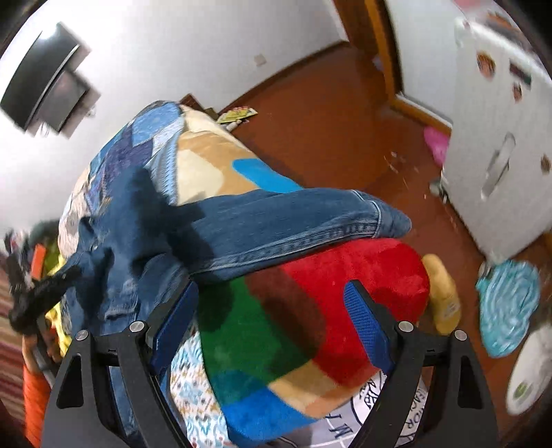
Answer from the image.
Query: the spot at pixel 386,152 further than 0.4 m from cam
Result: Yes
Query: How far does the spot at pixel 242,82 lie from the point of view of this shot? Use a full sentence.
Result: The depth at the spot at pixel 242,82 is 1.352 m.
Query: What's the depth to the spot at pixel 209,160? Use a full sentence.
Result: Relative to the camera, the spot at pixel 209,160 sits at a depth of 0.305 m.
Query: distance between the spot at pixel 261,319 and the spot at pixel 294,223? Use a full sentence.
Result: The actual distance between the spot at pixel 261,319 and the spot at pixel 294,223 is close to 0.081 m.
